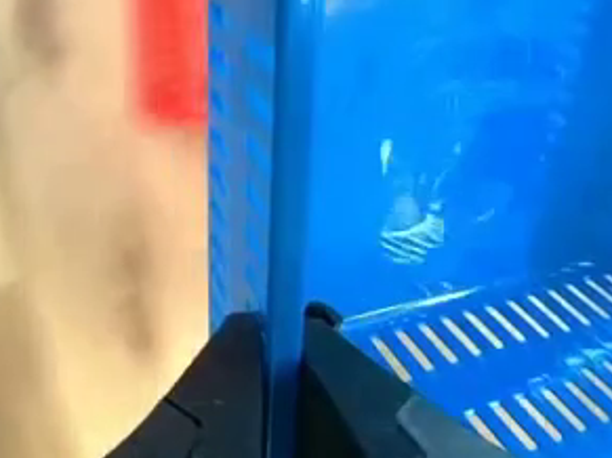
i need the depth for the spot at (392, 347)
The spot at (392, 347) sits about 18 centimeters away.
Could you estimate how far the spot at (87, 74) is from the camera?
Approximately 26 centimeters.
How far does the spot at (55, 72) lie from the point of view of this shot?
Approximately 26 centimeters.
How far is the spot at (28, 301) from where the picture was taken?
Somewhere near 26 centimeters.
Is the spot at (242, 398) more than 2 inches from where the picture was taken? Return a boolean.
True
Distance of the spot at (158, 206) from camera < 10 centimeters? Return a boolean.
False
